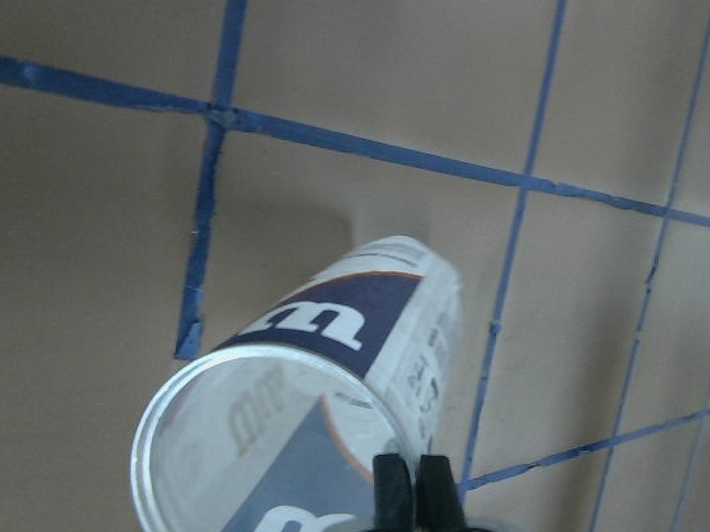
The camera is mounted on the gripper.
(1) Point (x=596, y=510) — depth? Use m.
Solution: The distance between the lens and point (x=596, y=510) is 0.637 m.
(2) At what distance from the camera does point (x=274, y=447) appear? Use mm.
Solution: The depth of point (x=274, y=447) is 208 mm.
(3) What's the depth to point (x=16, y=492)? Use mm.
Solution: Relative to the camera, point (x=16, y=492) sits at a depth of 265 mm.
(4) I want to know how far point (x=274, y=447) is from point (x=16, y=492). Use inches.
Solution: Straight-line distance, point (x=274, y=447) to point (x=16, y=492): 5.4 in.
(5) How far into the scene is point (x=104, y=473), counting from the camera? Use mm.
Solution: From the viewpoint of this photo, point (x=104, y=473) is 288 mm away.
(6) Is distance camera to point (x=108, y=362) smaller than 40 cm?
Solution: Yes
